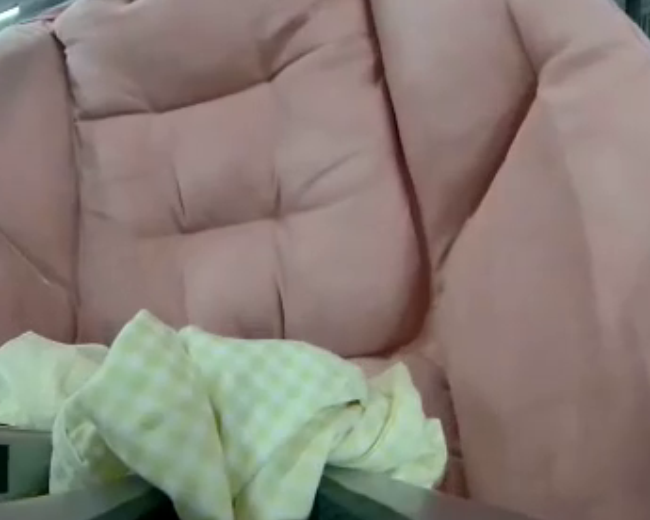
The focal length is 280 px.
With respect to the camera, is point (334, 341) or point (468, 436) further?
point (334, 341)

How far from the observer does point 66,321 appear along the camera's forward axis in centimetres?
21.3

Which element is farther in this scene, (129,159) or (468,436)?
(129,159)

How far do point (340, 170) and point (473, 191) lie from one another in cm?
10.3

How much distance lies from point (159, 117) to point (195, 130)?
0.160 feet

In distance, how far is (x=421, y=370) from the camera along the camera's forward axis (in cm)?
22.0

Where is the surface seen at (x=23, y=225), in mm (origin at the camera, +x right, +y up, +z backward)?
(-303, 55, -197)

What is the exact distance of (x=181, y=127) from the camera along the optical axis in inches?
10.35

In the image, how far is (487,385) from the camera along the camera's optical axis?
0.498 feet

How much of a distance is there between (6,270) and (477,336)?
0.40 m

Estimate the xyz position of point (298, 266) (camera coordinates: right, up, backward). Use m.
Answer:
(-0.022, -0.005, -0.246)

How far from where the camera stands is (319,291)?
23.9cm

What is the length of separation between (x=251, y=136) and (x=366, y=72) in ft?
0.39

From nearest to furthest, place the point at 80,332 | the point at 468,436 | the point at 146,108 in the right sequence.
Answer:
1. the point at 468,436
2. the point at 80,332
3. the point at 146,108

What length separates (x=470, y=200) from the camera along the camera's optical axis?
0.682 ft

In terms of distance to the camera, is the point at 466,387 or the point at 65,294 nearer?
the point at 466,387

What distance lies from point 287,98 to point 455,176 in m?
0.16

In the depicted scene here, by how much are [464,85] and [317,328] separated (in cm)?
21.5

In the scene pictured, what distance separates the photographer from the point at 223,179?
26.1 cm

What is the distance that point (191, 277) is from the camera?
251 mm

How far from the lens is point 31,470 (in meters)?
0.05

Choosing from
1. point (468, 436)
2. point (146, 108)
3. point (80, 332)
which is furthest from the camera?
point (146, 108)

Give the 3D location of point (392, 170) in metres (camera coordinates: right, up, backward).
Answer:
(0.056, 0.073, -0.241)
